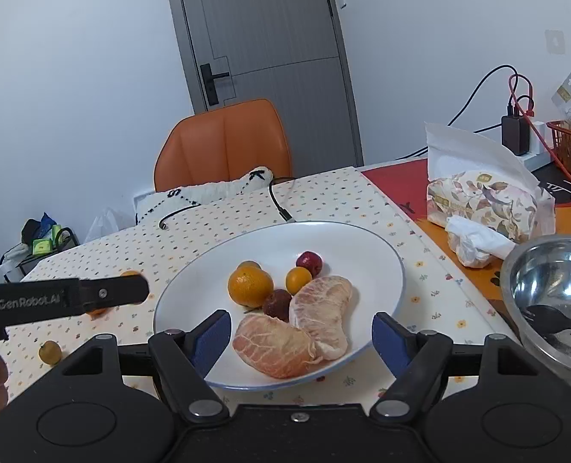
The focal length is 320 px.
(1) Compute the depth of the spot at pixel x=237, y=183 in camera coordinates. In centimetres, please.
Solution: Depth: 89.7 centimeters.
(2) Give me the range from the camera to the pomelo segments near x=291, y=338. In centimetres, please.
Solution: It's 20.1 centimeters away.
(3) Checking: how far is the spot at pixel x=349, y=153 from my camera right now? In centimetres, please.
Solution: Maybe 185.6 centimeters.
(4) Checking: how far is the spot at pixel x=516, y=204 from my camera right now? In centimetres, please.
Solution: Somewhere near 24.0 centimeters.
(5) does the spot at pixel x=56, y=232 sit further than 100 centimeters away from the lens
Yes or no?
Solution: yes
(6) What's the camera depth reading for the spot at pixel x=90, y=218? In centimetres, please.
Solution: Depth: 172.9 centimeters.
